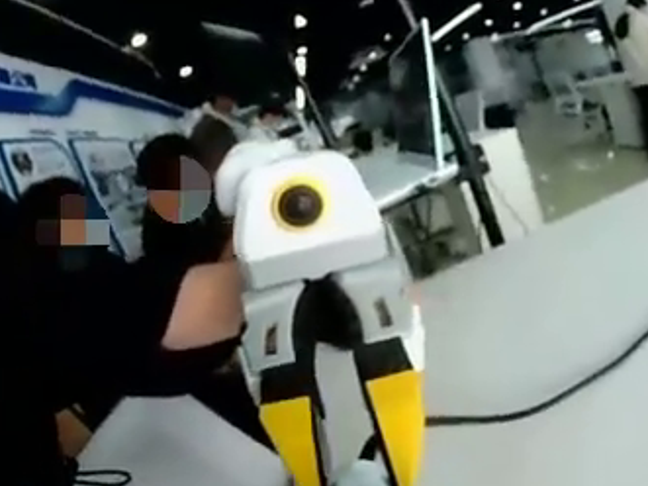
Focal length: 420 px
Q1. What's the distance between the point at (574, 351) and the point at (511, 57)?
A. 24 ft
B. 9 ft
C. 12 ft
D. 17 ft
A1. D

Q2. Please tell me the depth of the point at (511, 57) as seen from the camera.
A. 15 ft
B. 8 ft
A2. A

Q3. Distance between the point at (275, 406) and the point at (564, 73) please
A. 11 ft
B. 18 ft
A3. B

